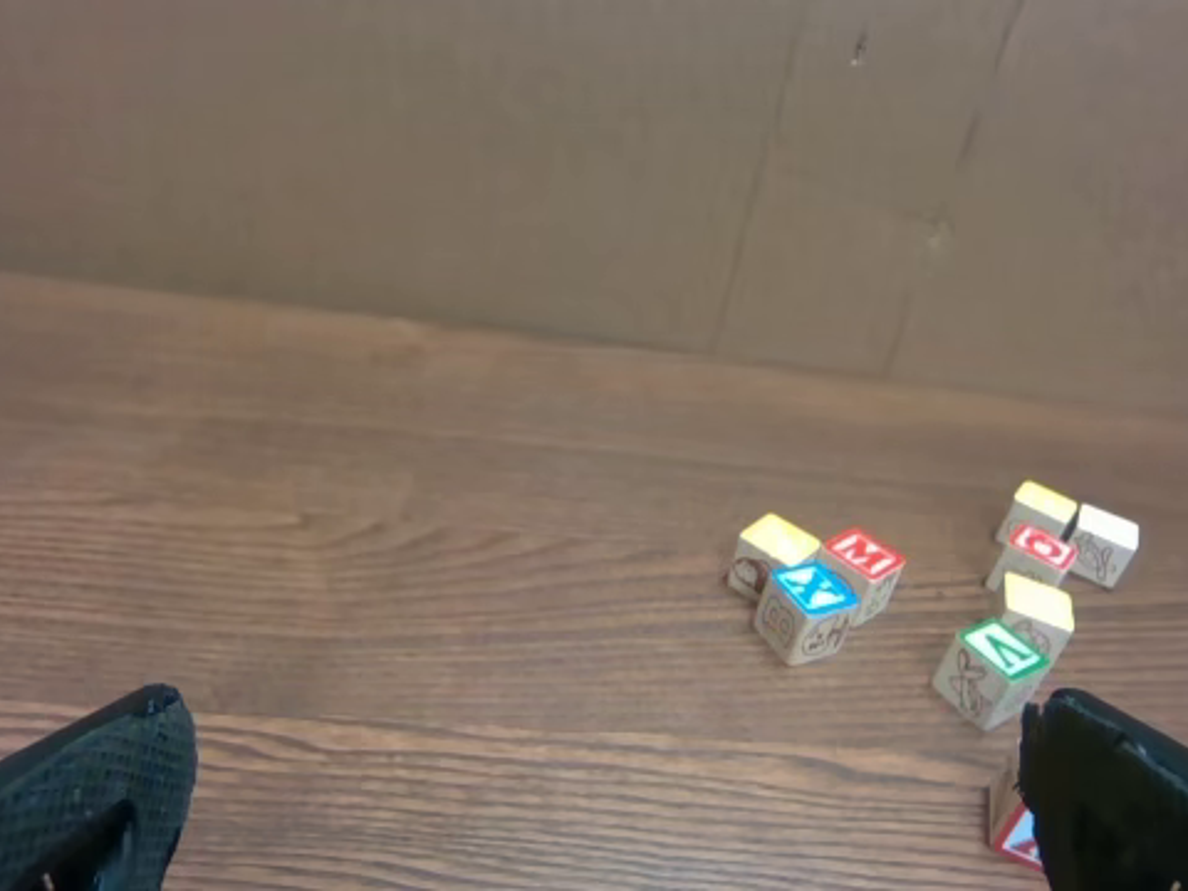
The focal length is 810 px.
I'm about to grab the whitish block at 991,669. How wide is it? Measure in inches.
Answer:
1.4
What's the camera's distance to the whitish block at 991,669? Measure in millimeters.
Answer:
328
